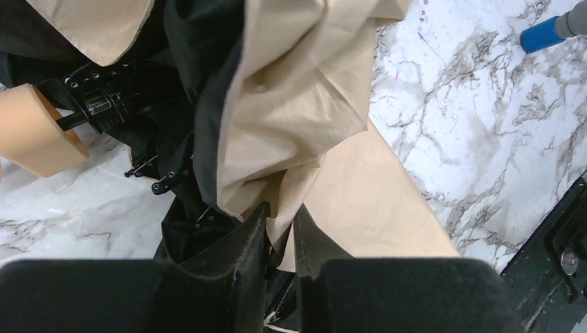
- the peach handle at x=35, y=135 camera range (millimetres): 121
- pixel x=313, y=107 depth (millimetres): 109
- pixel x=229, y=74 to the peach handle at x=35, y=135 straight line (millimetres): 91
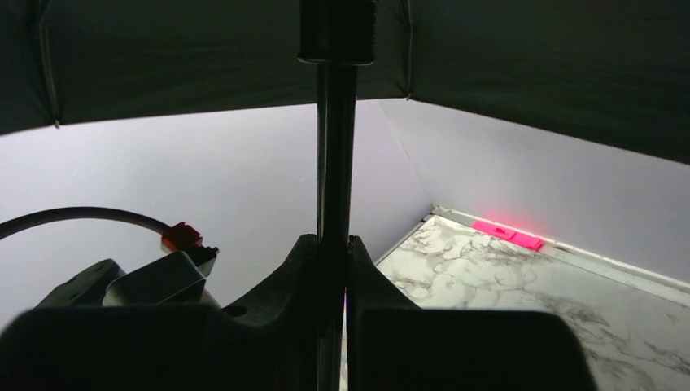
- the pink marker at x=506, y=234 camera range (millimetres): 694
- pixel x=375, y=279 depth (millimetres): 93
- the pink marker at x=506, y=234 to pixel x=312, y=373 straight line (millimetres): 675
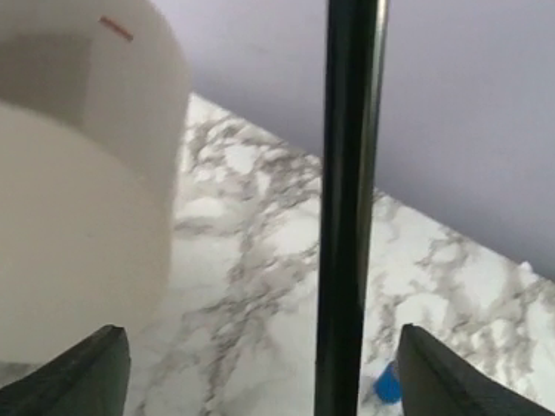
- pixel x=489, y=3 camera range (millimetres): 660
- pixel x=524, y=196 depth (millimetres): 753
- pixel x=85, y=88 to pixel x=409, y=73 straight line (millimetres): 467
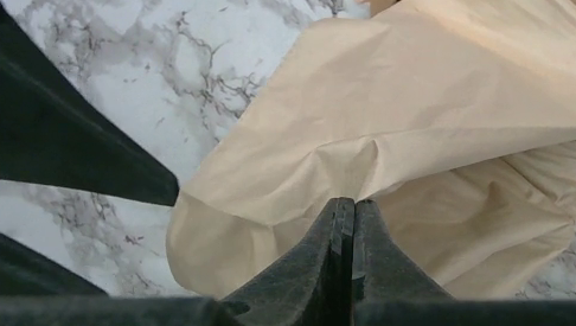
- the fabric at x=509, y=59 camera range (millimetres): 196
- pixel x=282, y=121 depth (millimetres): 182
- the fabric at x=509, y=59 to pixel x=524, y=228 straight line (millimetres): 82
